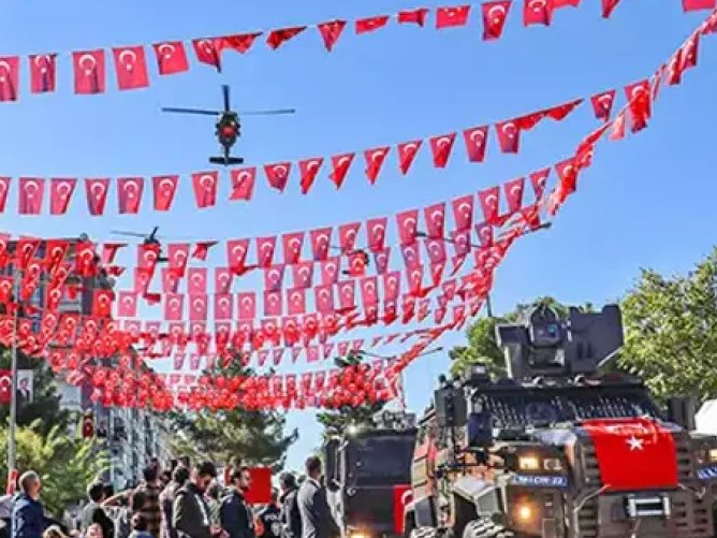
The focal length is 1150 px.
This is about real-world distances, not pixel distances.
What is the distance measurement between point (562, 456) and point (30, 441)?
3880 cm

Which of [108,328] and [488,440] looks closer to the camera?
[488,440]

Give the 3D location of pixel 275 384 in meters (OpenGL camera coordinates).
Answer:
(-2.60, -3.61, -35.68)

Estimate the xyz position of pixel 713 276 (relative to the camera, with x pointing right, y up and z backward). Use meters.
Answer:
(13.64, -0.29, -45.28)

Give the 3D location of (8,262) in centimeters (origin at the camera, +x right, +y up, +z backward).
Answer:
(-612, 11, -1973)

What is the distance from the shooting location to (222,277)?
20948 millimetres

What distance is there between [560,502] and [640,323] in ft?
118

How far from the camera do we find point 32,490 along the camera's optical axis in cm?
1225

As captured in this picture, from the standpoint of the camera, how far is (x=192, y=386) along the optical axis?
33.3 metres

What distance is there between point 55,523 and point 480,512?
4.58 m

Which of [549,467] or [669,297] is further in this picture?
[669,297]

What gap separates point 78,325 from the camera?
90.2 ft

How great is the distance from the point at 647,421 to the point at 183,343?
1771cm

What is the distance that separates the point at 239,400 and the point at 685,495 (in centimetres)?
2559

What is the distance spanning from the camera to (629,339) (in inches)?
1804

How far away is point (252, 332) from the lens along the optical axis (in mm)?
27046

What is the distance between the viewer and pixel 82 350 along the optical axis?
94.7ft

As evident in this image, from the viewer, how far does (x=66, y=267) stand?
20.1 metres

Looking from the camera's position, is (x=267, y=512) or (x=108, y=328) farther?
(x=108, y=328)

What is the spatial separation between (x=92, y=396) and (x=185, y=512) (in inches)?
974

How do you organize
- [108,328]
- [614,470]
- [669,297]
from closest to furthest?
[614,470] < [108,328] < [669,297]

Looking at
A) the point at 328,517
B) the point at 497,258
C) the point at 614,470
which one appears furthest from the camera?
the point at 497,258

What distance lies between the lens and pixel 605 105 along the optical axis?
45.7 feet
